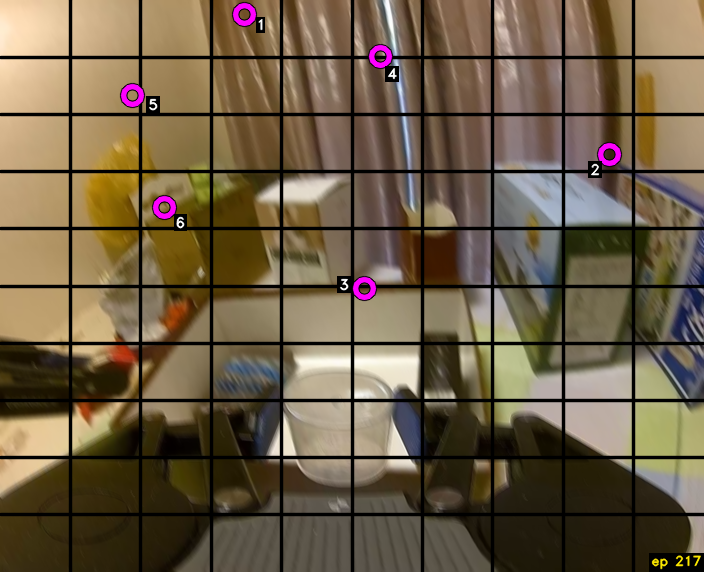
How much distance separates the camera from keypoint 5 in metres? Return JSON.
{"estimate_m": 1.34}
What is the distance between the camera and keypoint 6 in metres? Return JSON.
{"estimate_m": 1.37}
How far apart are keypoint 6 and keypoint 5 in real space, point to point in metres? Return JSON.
{"estimate_m": 0.66}
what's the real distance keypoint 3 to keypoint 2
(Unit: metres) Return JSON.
{"estimate_m": 1.14}
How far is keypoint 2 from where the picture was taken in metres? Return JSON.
{"estimate_m": 0.97}
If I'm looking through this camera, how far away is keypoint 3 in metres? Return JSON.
{"estimate_m": 0.43}
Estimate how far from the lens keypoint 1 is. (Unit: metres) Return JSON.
{"estimate_m": 1.34}
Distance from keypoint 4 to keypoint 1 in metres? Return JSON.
{"estimate_m": 0.79}
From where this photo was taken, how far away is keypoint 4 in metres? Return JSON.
{"estimate_m": 1.18}
